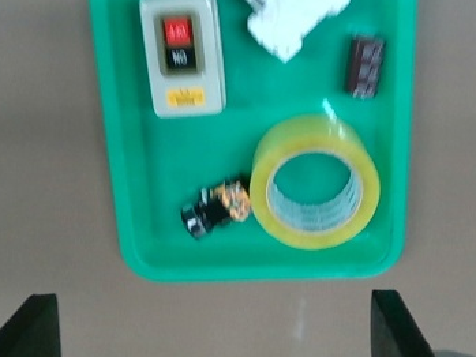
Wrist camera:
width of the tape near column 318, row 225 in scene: 108 millimeters
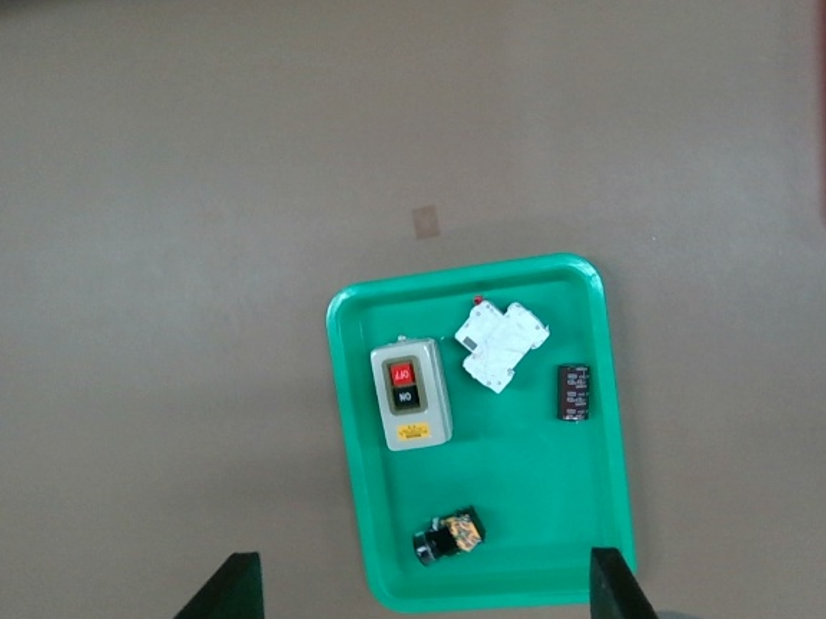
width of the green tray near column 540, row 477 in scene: 260 millimeters
